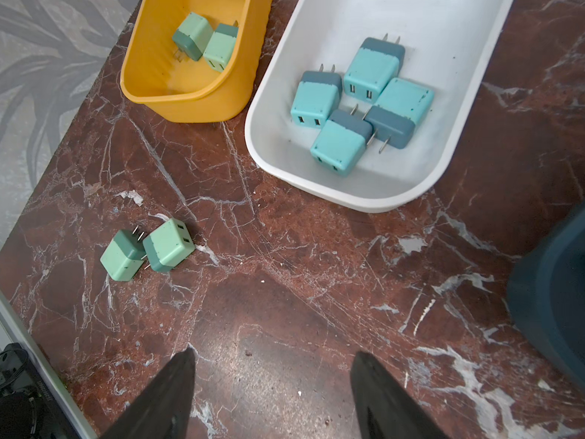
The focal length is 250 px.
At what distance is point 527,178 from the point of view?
22.0 cm

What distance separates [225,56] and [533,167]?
321 millimetres

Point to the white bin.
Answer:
(270, 149)

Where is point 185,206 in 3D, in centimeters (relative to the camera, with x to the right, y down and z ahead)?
(-13.3, -1.5, 30.2)

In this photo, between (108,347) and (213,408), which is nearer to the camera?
(213,408)

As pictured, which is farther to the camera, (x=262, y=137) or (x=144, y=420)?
(x=262, y=137)

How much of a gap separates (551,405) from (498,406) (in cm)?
3.1

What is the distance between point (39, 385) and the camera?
29.3cm

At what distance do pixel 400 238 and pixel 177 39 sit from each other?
1.203 ft

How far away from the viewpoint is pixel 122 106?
37.6cm

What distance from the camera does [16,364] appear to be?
0.307 meters

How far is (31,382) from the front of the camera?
294 mm

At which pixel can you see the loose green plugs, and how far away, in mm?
(170,244), 265 mm

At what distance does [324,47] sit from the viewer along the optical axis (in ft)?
0.946

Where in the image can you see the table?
(308, 284)

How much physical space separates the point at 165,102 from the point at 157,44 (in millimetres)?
130

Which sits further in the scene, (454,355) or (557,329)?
(454,355)

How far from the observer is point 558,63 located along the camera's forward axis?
233mm

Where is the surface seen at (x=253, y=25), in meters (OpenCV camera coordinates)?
(-0.044, -0.200, 0.275)

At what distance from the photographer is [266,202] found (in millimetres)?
275
